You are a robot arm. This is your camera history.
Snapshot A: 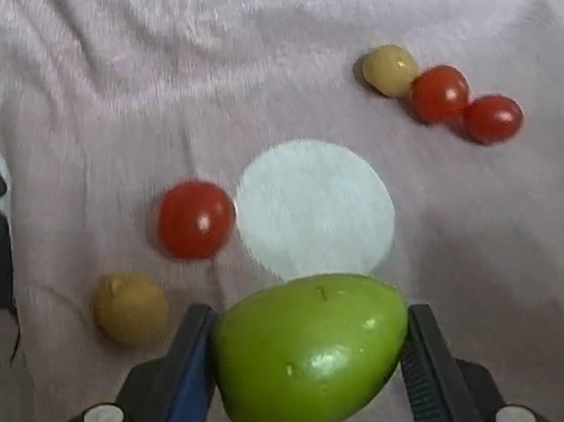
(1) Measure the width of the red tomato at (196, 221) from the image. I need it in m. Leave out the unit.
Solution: 0.030
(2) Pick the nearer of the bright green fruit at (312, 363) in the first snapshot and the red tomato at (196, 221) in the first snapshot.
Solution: bright green fruit
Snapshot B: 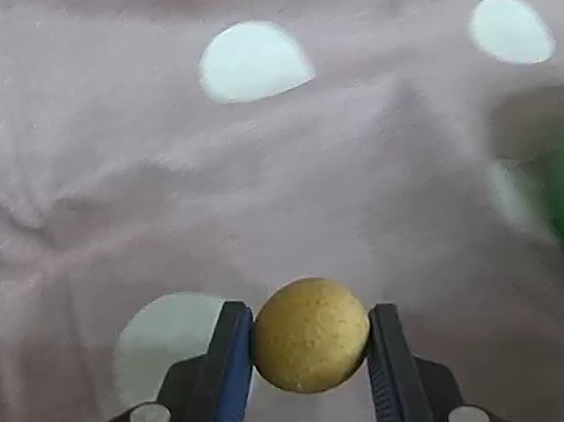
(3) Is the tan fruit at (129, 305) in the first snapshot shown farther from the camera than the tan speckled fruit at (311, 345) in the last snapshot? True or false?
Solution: True.
